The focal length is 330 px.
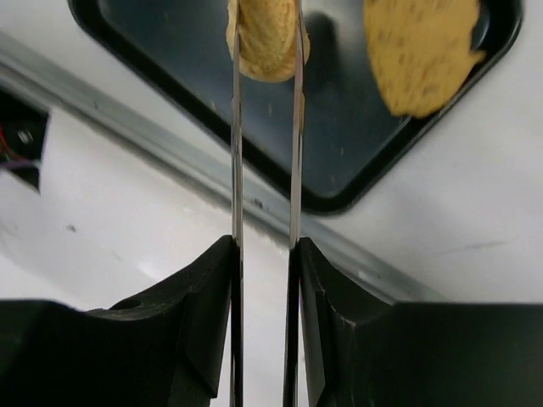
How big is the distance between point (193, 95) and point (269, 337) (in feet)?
0.998

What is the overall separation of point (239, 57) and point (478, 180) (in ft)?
0.785

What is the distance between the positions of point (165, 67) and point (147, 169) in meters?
0.113

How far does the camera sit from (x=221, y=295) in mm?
116

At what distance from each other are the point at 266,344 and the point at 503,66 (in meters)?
0.391

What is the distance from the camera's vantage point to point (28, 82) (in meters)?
0.382

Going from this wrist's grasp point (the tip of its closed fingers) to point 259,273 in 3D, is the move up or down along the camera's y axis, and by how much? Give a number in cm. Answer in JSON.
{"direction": "down", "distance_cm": 6.6}

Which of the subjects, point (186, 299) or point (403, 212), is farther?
point (403, 212)

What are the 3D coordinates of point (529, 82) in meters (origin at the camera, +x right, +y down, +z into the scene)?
(0.203, -0.096, 0.268)

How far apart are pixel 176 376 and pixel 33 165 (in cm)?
46.6

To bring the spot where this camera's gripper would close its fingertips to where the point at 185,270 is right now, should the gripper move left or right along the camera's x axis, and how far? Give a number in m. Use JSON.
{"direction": "left", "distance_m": 0.023}

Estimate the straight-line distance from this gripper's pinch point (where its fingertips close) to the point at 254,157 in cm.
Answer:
19.9

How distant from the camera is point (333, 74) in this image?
0.301m

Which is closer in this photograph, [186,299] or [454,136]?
[186,299]

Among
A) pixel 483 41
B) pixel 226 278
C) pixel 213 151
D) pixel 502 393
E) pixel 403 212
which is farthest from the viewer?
pixel 213 151

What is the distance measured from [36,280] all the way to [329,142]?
0.493 metres

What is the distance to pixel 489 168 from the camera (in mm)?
297

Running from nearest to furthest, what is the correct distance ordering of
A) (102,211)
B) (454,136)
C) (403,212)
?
(454,136)
(403,212)
(102,211)

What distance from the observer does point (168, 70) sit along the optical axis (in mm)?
337

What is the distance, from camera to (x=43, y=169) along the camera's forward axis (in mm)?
414

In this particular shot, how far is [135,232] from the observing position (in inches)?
16.43

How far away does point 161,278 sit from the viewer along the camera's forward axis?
0.435 m

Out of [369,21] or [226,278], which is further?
[369,21]

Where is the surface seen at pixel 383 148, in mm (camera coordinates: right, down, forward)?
(98, -49, 311)

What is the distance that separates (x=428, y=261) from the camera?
0.342m

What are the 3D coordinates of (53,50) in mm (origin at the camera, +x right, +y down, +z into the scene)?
(-247, -165, 360)

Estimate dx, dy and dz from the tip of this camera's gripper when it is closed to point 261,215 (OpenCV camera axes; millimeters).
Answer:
(-13, -3, 221)
